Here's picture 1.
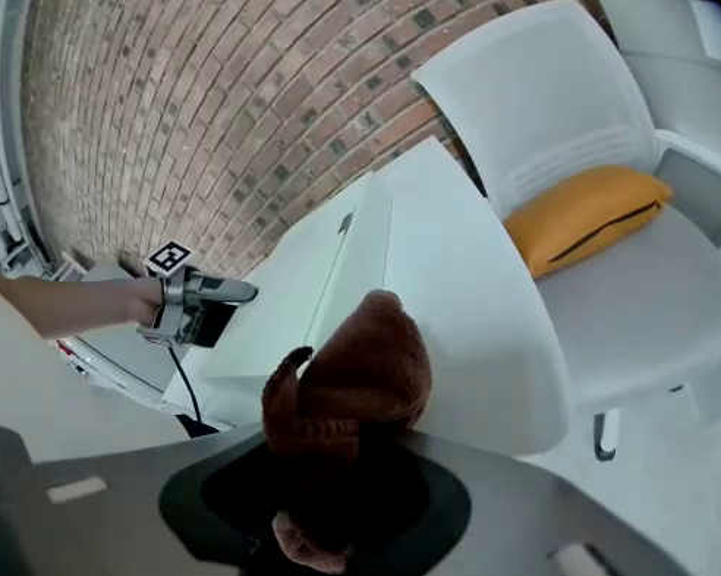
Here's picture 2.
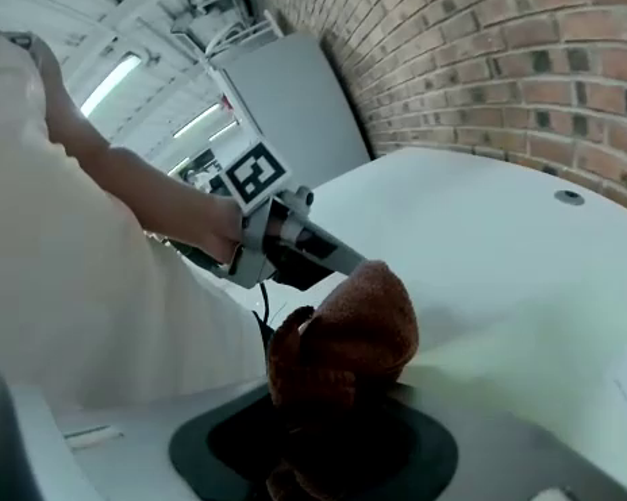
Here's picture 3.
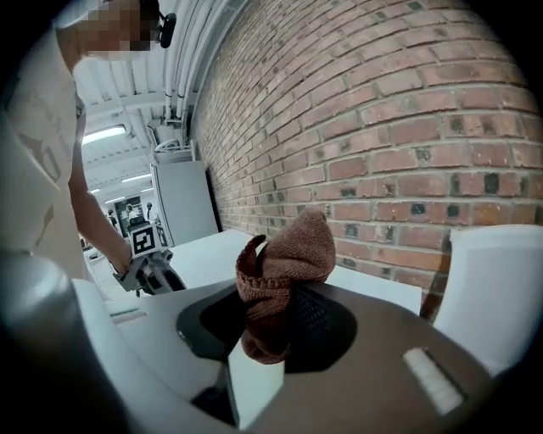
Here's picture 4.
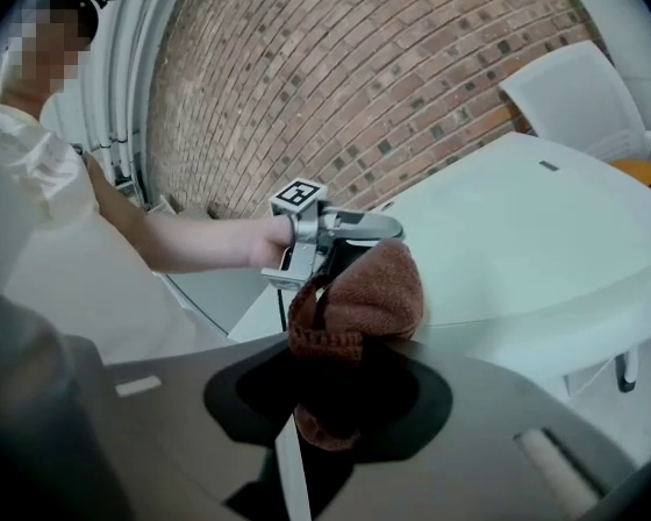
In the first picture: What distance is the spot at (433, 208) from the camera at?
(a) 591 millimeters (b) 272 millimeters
b
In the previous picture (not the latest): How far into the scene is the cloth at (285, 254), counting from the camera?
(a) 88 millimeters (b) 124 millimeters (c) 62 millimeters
a
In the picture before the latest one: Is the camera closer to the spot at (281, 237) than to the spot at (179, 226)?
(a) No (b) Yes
b
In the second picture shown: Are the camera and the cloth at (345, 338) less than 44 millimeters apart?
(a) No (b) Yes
a
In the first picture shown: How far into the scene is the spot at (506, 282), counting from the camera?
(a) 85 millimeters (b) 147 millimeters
b
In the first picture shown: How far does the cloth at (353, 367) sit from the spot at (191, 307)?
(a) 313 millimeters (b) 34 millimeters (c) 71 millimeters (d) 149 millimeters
a
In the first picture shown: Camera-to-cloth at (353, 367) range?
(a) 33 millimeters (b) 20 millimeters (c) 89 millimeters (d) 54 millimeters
c
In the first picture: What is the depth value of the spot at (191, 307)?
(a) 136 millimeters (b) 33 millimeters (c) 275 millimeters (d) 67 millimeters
c
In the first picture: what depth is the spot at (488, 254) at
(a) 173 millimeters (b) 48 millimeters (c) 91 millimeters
a
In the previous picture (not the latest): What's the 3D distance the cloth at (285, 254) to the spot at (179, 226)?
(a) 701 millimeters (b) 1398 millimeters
b
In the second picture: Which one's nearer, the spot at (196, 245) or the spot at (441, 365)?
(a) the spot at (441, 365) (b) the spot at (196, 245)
a
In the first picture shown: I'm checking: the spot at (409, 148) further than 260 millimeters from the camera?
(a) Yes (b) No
a
